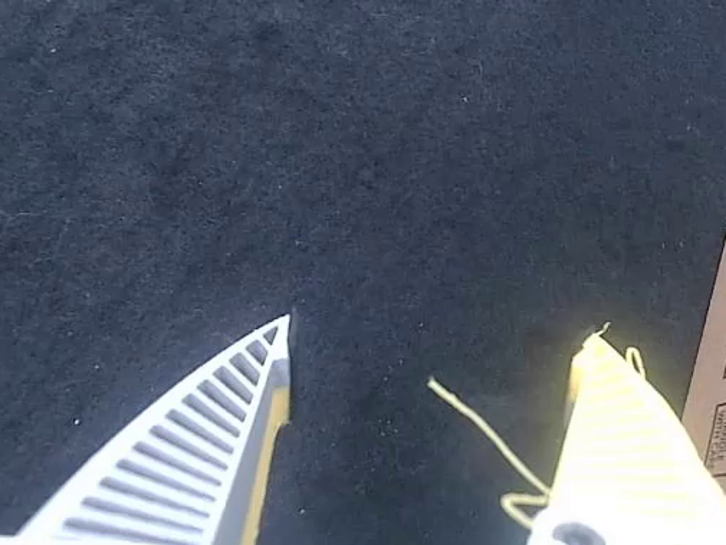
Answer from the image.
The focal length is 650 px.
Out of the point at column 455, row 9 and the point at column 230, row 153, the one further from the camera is the point at column 455, row 9.
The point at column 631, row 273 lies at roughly 8.6in from the camera.
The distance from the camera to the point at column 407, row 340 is 7.6in.
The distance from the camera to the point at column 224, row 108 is 8.1in.
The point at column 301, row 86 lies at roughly 8.5in from the camera.
